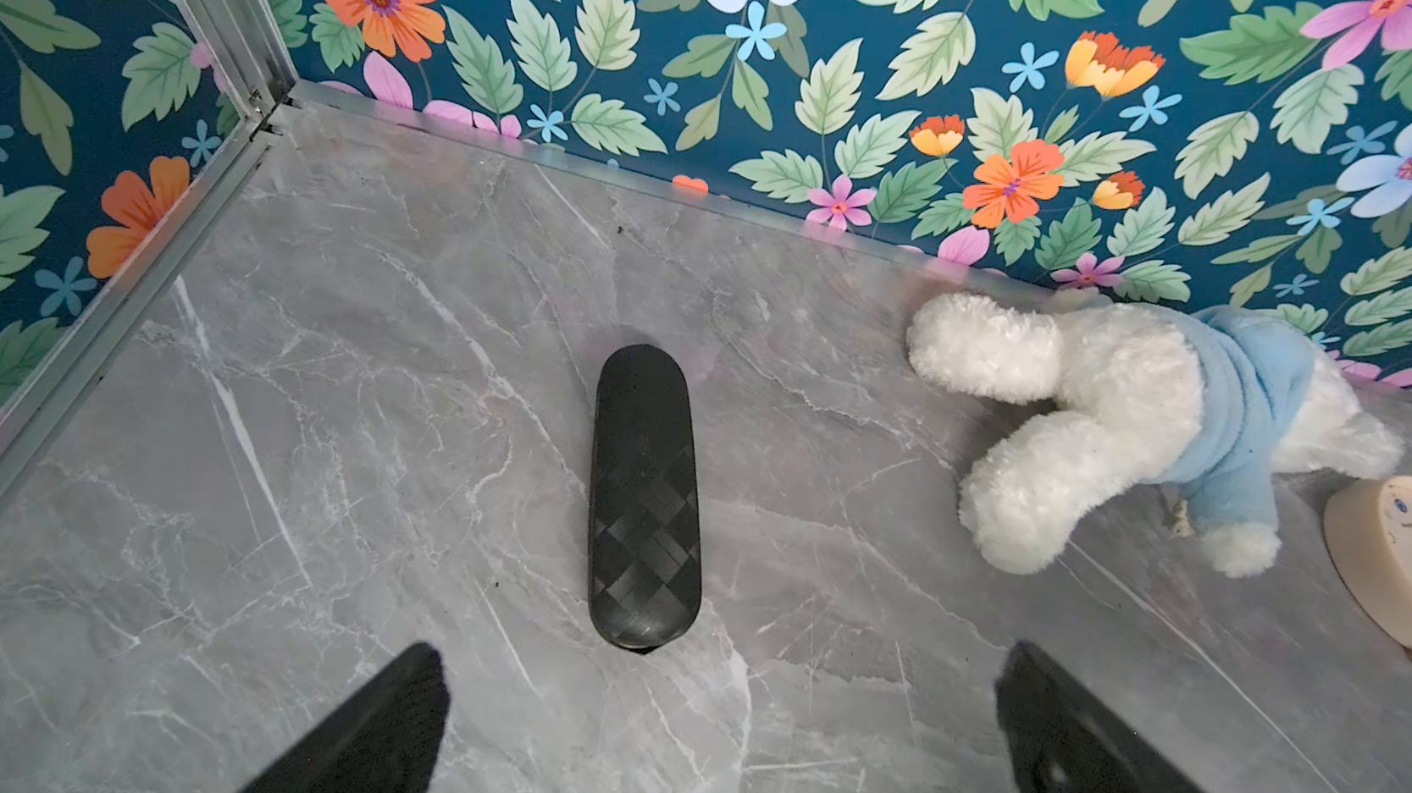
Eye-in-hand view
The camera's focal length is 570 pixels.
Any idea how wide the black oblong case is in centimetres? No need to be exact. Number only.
6
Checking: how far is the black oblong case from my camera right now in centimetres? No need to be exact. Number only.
32
